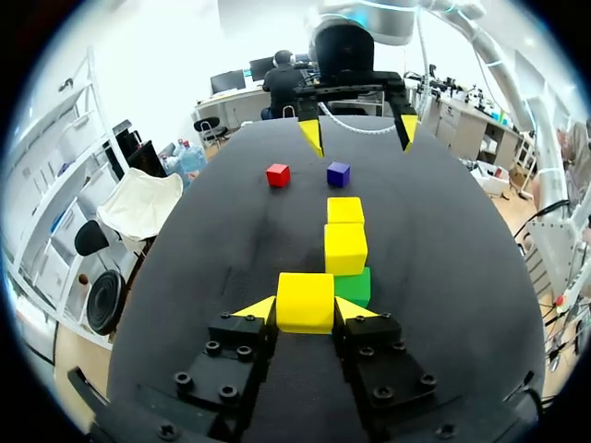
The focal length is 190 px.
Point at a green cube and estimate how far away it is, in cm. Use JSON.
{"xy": [354, 288], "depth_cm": 14.4}
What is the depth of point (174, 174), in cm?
105.1
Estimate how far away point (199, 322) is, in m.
0.186
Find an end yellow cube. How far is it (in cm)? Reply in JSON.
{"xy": [343, 209], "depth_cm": 16.4}
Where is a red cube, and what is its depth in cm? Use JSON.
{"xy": [278, 174], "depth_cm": 32.4}
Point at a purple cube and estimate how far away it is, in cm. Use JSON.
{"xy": [339, 171], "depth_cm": 30.8}
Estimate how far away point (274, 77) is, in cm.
148.3
